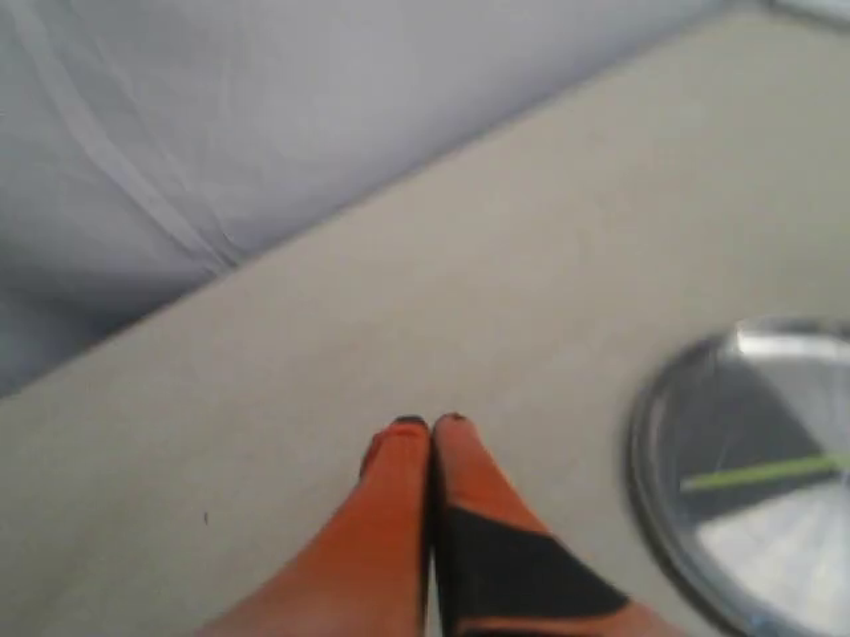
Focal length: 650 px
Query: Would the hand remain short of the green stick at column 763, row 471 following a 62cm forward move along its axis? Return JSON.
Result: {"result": false}
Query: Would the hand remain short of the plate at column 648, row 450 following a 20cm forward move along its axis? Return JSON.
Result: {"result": true}
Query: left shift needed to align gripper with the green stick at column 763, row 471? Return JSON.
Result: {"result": false}
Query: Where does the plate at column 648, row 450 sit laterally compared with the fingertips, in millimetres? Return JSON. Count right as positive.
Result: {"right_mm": 152}
